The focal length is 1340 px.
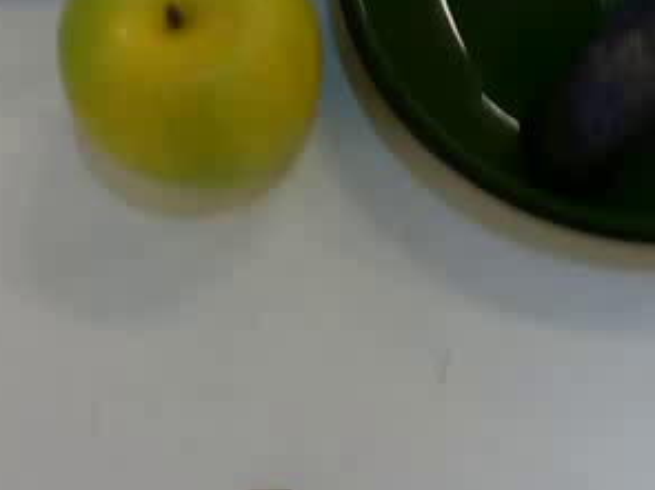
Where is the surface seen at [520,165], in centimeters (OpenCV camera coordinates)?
(6.2, -2.6, 43.5)

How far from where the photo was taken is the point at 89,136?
431mm

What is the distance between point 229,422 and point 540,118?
0.142 meters

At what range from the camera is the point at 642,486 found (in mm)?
416

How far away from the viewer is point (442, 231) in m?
0.448

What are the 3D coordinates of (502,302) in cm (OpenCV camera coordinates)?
(5.8, 1.9, 43.9)

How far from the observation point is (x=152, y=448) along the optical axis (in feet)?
1.462

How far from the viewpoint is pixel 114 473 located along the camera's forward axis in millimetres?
446

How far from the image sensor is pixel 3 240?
1.557ft

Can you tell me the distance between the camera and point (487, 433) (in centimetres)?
42.8

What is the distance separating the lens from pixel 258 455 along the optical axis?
1.441ft

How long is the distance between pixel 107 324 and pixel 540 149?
0.519 ft

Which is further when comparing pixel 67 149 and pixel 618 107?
pixel 67 149

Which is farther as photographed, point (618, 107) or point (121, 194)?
point (121, 194)

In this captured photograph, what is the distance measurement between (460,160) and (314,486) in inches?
4.55

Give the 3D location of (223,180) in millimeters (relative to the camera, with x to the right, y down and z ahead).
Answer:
(-33, -20, 426)

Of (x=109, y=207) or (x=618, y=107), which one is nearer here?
(x=618, y=107)

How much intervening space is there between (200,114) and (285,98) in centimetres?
2.6

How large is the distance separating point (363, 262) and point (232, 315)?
48 mm

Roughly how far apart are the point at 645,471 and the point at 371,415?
88mm

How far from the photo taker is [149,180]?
18.51 inches
